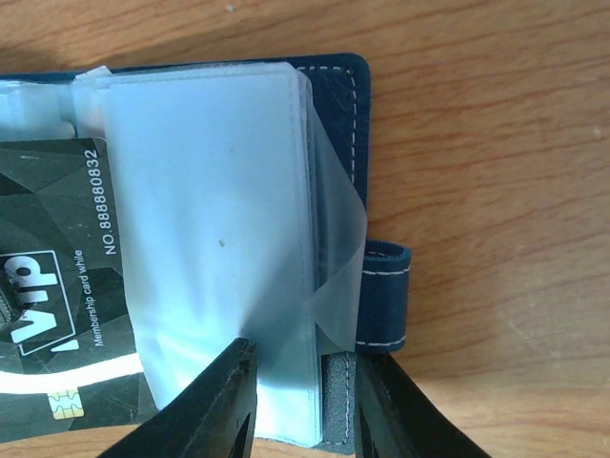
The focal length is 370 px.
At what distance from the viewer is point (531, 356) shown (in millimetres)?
87

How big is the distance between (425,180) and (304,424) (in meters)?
0.068

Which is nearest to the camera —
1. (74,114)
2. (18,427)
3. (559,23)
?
(559,23)

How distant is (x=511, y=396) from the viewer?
0.299 ft

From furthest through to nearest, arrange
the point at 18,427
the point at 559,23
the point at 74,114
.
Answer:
the point at 18,427
the point at 74,114
the point at 559,23

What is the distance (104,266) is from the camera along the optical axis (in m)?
0.097

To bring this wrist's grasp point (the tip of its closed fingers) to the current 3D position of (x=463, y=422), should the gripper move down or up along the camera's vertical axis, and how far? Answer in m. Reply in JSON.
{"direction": "down", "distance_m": 0.018}

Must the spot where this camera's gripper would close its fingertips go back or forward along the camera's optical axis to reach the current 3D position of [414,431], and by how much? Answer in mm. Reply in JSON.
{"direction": "back", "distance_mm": 42}

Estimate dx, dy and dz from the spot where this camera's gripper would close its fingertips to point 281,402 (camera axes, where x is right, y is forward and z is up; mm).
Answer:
(-7, 1, -13)

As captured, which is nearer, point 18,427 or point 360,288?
point 360,288

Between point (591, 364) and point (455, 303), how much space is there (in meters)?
0.033

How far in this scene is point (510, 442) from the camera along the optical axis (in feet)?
0.310

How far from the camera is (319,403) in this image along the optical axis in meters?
0.094

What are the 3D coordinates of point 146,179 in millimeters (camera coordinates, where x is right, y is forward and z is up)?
(-37, 86, 11)

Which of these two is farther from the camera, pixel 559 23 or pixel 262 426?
pixel 262 426

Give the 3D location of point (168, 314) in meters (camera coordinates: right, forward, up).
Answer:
(-0.035, 0.096, -0.023)

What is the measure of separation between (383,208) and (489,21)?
0.042 m

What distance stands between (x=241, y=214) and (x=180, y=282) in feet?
0.084

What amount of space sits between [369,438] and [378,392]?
0.018m

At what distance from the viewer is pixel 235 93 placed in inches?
2.94

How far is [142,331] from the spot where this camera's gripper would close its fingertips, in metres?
0.046

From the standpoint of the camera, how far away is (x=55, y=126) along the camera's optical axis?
91 millimetres

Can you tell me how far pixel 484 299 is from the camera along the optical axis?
0.283ft

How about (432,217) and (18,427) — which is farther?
(18,427)

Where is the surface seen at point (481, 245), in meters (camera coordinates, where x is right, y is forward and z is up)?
(0.040, 0.083, -0.004)

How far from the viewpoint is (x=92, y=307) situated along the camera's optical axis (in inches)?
3.96
